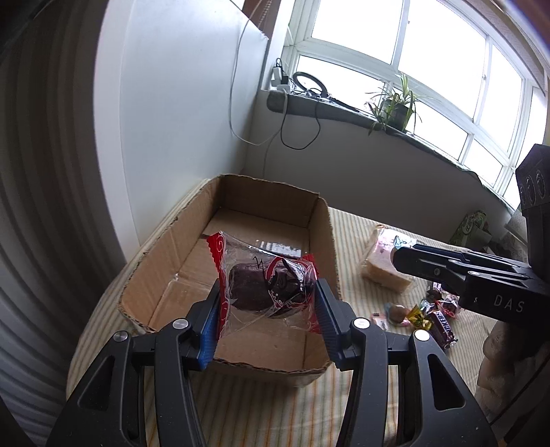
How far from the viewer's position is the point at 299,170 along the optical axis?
783 mm

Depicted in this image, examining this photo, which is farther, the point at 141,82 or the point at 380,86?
the point at 380,86

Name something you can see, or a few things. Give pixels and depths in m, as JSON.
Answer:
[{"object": "red-ended snack pack", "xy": [266, 284], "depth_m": 0.096}, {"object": "cardboard box", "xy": [303, 220], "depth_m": 0.343}]

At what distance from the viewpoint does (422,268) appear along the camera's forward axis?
115 millimetres

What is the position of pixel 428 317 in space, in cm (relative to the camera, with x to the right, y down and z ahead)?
(22.9, 12.9, 22.3)

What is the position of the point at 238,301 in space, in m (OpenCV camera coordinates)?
(-0.015, 0.034, 0.093)

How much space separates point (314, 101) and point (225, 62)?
1.334 feet

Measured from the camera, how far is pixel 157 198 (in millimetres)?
286

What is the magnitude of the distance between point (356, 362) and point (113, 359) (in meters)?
0.089

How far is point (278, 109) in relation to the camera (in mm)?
666

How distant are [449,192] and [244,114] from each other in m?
0.925

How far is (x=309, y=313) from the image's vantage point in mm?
108

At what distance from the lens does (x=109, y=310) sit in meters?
0.168

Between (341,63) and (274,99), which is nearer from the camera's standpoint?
(274,99)

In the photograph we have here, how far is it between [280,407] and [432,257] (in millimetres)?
172

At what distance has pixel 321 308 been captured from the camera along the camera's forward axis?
9.8 centimetres

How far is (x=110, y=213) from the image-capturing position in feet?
0.585

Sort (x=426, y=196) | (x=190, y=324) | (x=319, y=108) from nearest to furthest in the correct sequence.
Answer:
(x=190, y=324), (x=319, y=108), (x=426, y=196)
